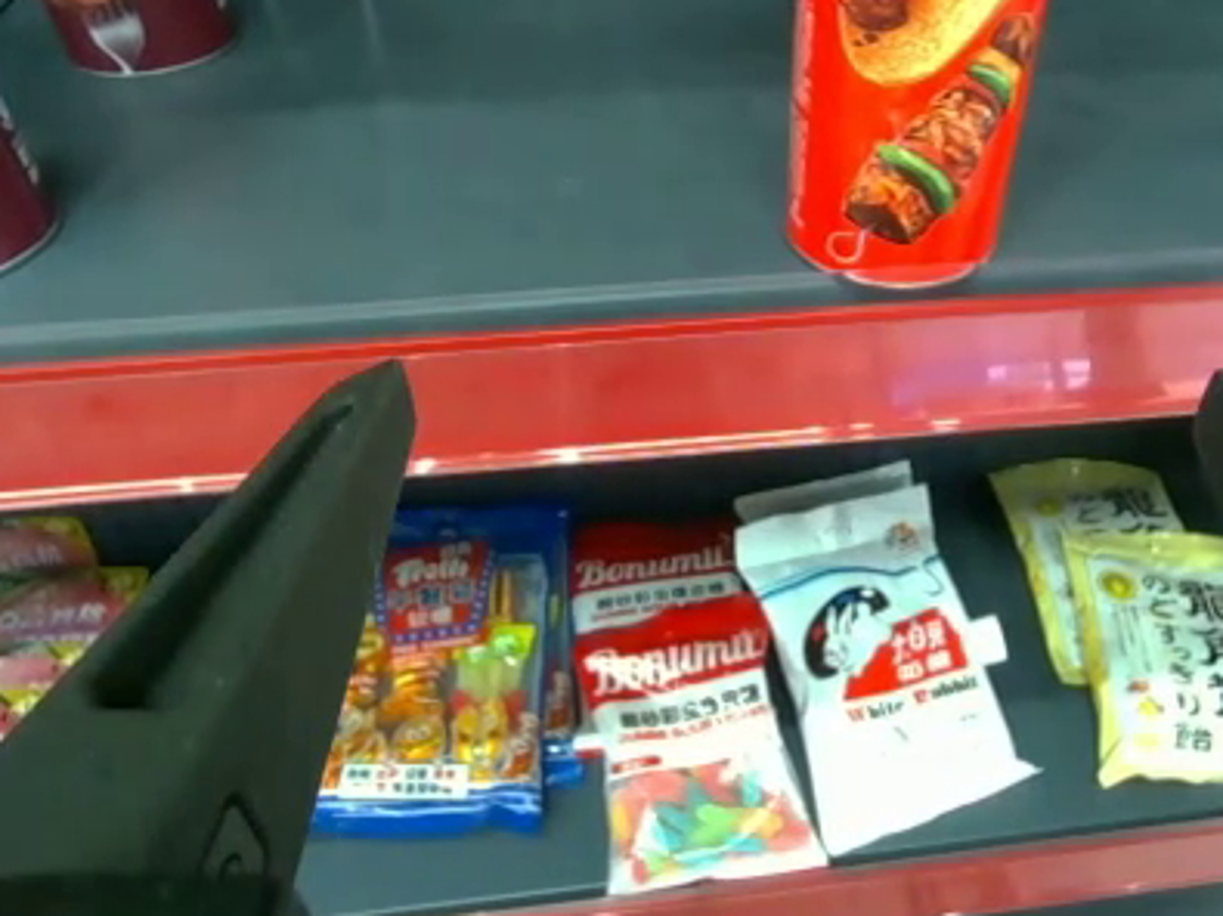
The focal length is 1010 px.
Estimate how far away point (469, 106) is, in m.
0.39
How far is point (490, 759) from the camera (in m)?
0.60
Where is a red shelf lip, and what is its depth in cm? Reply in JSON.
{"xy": [72, 431], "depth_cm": 28.3}
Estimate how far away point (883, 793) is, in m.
0.61
